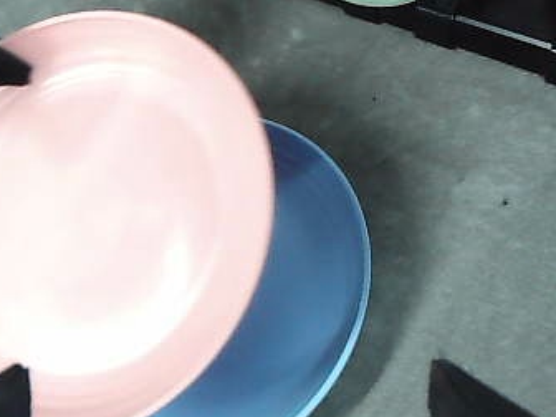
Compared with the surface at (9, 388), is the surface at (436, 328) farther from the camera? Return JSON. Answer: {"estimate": true}
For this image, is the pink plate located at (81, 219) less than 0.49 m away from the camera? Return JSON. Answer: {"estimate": true}
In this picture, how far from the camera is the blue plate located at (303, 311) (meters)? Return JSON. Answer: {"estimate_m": 0.371}
